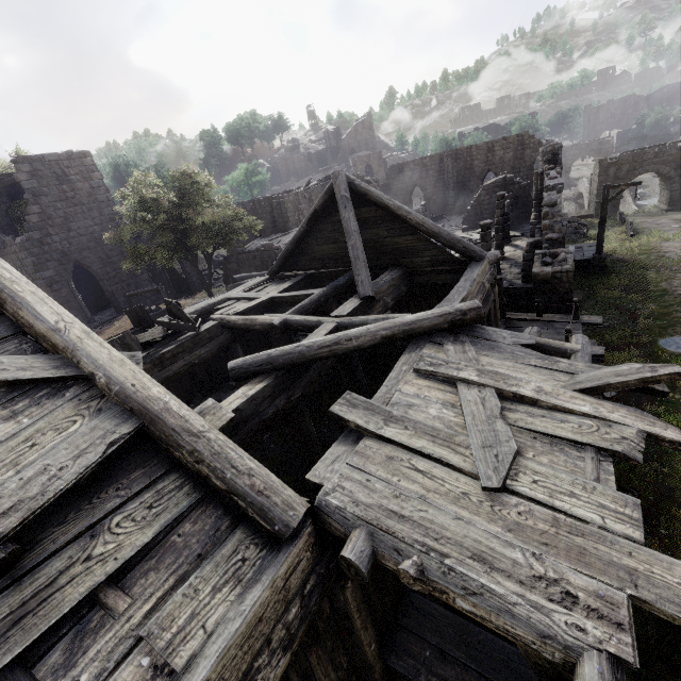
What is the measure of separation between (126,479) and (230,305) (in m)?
9.31

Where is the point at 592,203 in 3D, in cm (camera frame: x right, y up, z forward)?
(2582, 1403, 3494)

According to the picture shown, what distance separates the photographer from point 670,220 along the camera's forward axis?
25.6m

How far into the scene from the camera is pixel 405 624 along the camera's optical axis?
193 inches

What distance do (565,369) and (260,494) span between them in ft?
15.5

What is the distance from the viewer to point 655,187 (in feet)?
168

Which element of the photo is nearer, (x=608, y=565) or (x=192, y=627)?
(x=192, y=627)

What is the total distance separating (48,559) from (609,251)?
2844 cm

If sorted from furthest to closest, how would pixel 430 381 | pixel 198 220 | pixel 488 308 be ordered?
pixel 198 220 → pixel 488 308 → pixel 430 381

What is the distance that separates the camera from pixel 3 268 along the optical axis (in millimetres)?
4270

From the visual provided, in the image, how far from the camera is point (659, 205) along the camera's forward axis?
109ft

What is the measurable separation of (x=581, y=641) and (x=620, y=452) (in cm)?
210

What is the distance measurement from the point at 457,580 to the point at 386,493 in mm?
951

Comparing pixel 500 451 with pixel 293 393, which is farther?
pixel 293 393

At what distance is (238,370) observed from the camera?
6.38m

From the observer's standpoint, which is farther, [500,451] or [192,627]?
[500,451]

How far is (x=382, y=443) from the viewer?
162 inches

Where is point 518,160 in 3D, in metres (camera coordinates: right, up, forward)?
(18.73, 18.95, 35.78)

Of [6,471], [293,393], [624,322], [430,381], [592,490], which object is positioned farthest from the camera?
[624,322]

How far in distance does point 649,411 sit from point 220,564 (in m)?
12.5

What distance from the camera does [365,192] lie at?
10.8 meters

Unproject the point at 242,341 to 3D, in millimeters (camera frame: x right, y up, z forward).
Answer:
(-4065, -22, 14062)

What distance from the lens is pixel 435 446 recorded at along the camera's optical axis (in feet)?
13.0
